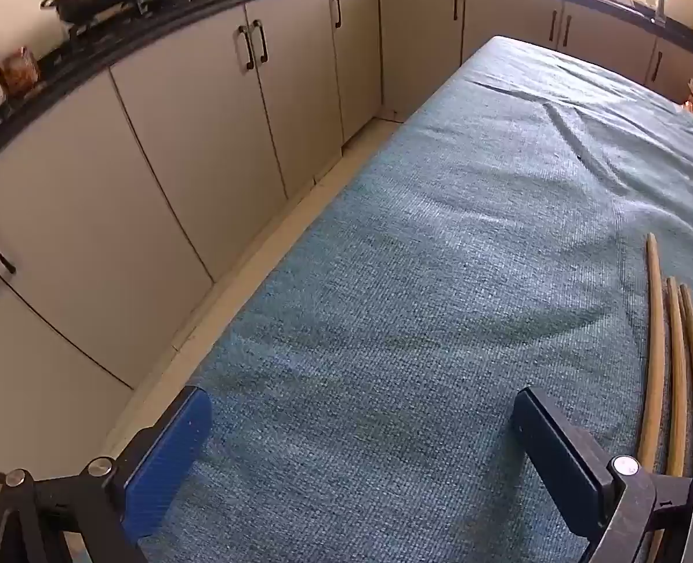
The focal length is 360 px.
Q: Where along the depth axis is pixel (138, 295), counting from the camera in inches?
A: 30.0 inches, roughly.
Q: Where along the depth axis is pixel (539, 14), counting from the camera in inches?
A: 34.0 inches, roughly.
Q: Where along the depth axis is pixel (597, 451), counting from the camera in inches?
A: 2.6 inches, roughly.
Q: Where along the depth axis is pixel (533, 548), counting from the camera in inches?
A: 3.0 inches, roughly.
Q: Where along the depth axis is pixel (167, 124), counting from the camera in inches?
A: 25.8 inches, roughly.
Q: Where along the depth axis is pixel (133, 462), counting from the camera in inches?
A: 2.6 inches, roughly.
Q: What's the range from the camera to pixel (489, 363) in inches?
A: Roughly 4.5 inches from the viewpoint.
